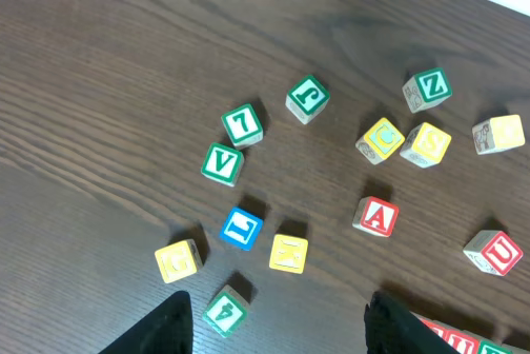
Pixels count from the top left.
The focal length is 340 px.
**Question:** To slide the yellow-topped cube at 177,257 until it touches the red-lettered wooden cube at 492,252, which way, right or left, must the yellow-topped cube at 177,257 be pushed as seen in the image?
**Answer:** right

**Question:** Should a gripper that must stay clear of the red-lettered wooden cube at 492,252 avoid moving left from the yellow-topped cube at 177,257, as seen by the camera?
**Answer:** no

